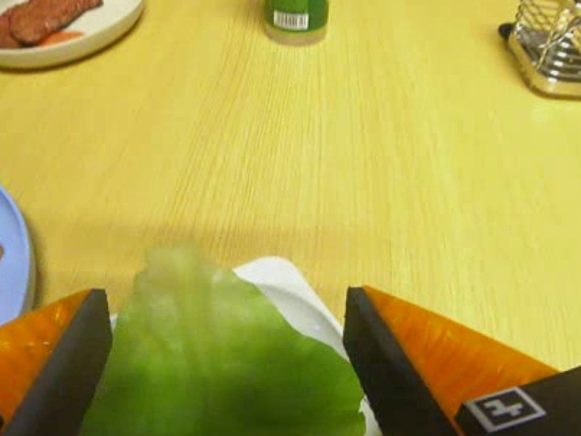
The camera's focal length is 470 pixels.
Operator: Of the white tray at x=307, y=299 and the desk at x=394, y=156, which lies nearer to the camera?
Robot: white tray
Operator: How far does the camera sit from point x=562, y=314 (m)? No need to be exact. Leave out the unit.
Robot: 0.25
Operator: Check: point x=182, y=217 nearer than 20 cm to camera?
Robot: No.
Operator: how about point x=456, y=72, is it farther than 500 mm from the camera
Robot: No.
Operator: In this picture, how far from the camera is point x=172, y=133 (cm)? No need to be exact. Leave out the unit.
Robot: 32
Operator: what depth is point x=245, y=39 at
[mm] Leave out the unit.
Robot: 408
